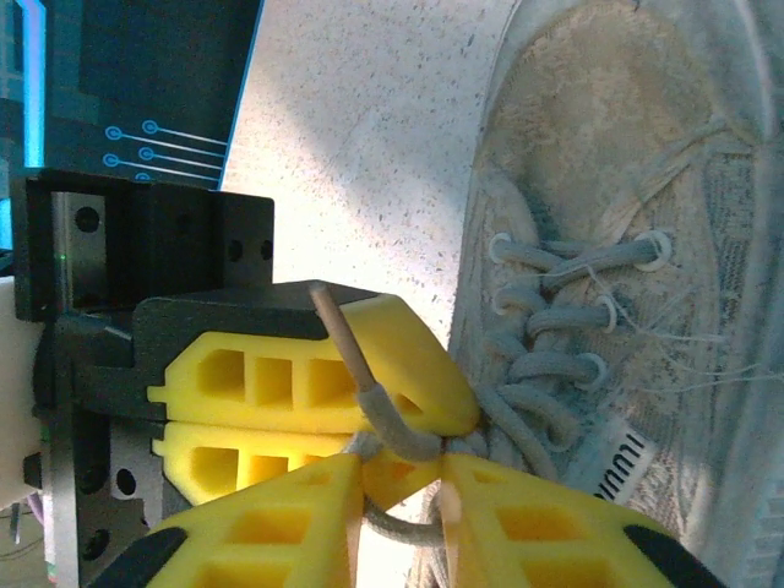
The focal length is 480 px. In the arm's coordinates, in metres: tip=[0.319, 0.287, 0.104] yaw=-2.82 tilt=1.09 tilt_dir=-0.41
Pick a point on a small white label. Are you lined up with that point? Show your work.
Small white label: pixel (610, 462)
Spot straight below the gripper: (405, 476)
Error right in the picture ≈ 0.017 m
Error up in the picture ≈ 0.001 m
Picture right, in the arm's axes = (cos(yaw), sin(yaw)) = (cos(-2.82), sin(-2.82)) = (-0.949, -0.316)
Picture up, in the arm's axes = (-sin(yaw), cos(yaw)) = (0.316, -0.949)
Move = error right × picture right + error up × picture up = 0.017 × (-0.949, -0.316) + 0.001 × (0.316, -0.949) = (-0.016, -0.006) m
New position = tip + move = (0.319, 0.287) + (-0.016, -0.006) = (0.303, 0.281) m
Length of the move = √((-0.016)² + (-0.006)²) = 0.017 m
Lined up (within 0.02 m)? 0.017 < 0.02, so yes
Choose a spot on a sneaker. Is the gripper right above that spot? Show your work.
Sneaker: pixel (619, 352)
Spot straight below the gripper: (405, 476)
Error right in the picture ≈ 0.021 m
Error up in the picture ≈ 0.025 m
Picture right, in the arm's axes = (cos(yaw), sin(yaw)) = (cos(-2.82), sin(-2.82)) = (-0.949, -0.316)
Picture up, in the arm's axes = (-sin(yaw), cos(yaw)) = (0.316, -0.949)
Move = error right × picture right + error up × picture up = 0.021 × (-0.949, -0.316) + 0.025 × (0.316, -0.949) = (-0.012, -0.030) m
New position = tip + move = (0.319, 0.287) + (-0.012, -0.030) = (0.307, 0.257) m
Length of the move = √((-0.012)² + (-0.030)²) = 0.032 m
Lined up (within 0.02 m)? 0.032 ≥ 0.02, so no
